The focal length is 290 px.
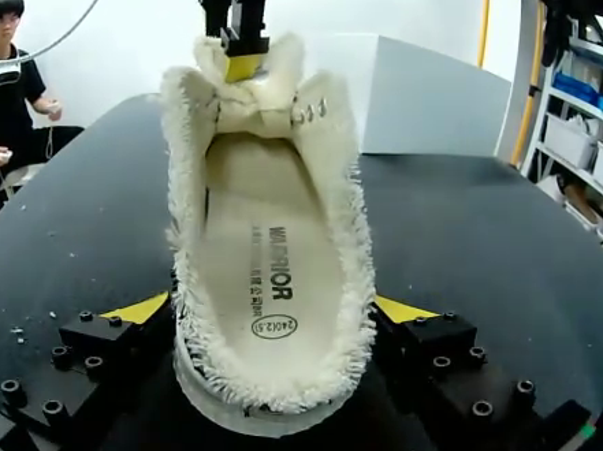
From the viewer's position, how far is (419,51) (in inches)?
10.66

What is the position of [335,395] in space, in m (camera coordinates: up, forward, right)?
(-0.050, 0.074, 0.011)

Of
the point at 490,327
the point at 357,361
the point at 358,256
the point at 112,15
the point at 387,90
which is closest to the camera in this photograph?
the point at 357,361

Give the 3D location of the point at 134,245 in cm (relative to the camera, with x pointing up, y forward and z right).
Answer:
(-1.4, 15.8, -10.3)

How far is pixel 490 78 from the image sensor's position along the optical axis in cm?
32.1

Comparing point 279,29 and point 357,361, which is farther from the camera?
point 279,29

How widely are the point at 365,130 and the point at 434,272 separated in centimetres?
20.2

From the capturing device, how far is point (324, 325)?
0.101 m

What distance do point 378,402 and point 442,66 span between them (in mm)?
357

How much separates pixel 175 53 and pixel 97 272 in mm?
1464

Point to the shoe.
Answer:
(271, 215)

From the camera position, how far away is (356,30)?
4.269ft

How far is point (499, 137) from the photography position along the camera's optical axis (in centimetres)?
40.3

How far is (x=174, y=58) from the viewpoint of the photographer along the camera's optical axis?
3.886 feet

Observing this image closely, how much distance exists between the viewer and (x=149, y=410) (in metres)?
0.084

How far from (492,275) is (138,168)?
12.43 inches

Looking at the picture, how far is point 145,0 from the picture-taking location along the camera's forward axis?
3.111 ft

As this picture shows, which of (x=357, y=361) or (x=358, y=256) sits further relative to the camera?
(x=358, y=256)
